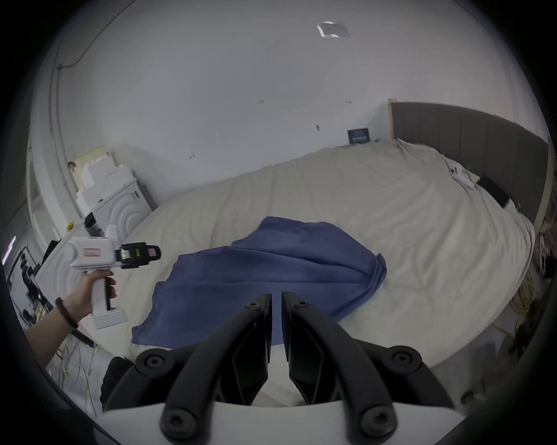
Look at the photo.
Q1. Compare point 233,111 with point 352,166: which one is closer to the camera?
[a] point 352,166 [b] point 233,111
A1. [a] point 352,166

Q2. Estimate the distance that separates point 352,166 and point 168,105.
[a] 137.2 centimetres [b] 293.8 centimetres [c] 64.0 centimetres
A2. [a] 137.2 centimetres

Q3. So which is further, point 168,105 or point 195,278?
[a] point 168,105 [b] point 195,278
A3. [a] point 168,105

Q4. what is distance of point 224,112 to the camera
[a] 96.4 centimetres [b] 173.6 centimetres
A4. [a] 96.4 centimetres

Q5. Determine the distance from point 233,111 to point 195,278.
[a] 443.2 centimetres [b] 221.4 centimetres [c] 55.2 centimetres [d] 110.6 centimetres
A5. [d] 110.6 centimetres

